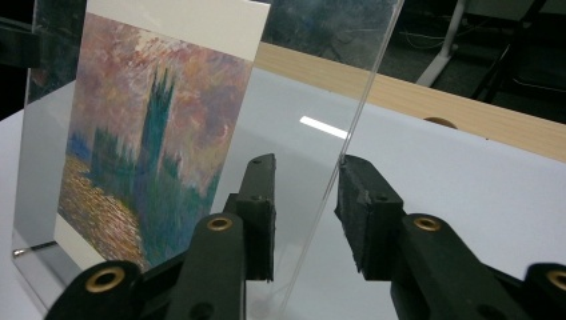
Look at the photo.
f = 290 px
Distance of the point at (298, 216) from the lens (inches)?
~4.2 inches
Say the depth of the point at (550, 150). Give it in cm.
~33.7 centimeters
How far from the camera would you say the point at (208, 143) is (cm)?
~14.6 centimeters
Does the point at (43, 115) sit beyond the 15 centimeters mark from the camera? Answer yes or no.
Yes
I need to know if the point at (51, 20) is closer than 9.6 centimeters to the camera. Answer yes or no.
No
